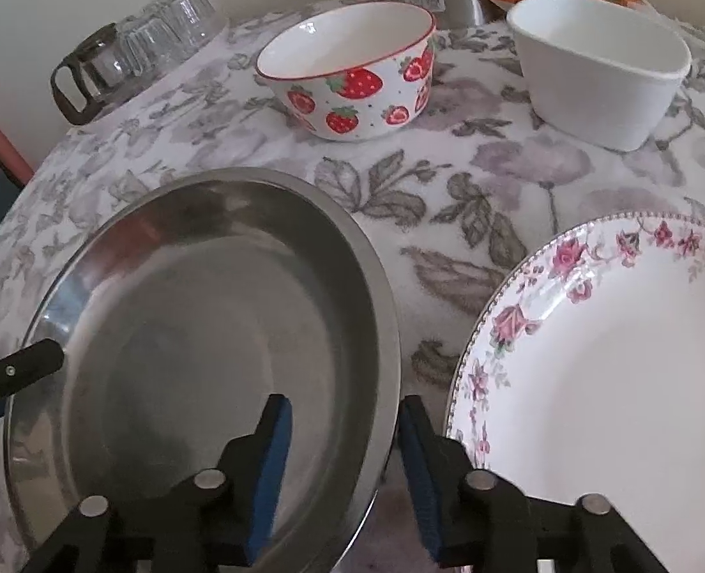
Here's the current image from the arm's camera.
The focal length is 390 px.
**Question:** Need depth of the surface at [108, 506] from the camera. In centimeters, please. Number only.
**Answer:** 5.9

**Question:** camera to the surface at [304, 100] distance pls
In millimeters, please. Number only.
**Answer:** 201

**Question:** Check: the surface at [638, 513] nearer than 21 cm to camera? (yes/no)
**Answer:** Yes

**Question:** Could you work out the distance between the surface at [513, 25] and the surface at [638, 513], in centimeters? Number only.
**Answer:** 23.3

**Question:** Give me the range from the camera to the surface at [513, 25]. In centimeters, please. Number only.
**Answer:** 16.5

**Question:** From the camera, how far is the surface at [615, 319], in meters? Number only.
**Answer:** 0.134

